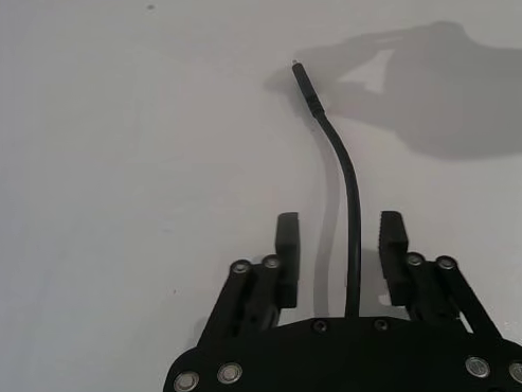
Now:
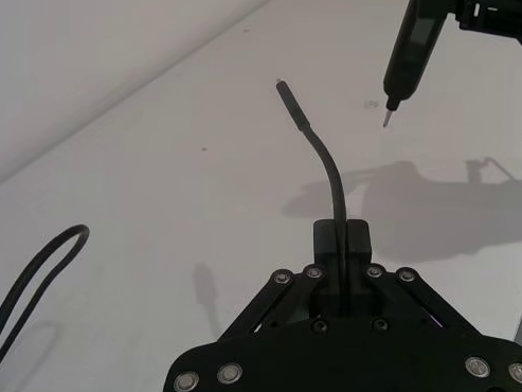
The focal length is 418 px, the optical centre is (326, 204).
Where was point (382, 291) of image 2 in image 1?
on the gripper
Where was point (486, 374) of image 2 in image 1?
on the gripper
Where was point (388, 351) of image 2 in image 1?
on the gripper
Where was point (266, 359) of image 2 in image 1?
on the gripper
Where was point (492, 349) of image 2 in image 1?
on the gripper
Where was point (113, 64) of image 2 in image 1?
out of view
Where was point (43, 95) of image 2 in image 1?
out of view
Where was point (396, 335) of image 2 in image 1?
on the gripper
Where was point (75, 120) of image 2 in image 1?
out of view
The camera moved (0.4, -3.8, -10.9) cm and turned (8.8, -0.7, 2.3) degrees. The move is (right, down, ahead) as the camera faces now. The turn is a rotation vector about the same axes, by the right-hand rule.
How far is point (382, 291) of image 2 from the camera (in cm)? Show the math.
In image 1: it moves with the camera, so can't triangulate
Estimated depth ≈ 14.5 cm
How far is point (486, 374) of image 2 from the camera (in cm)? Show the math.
In image 1: it moves with the camera, so can't triangulate
Estimated depth ≈ 10.3 cm
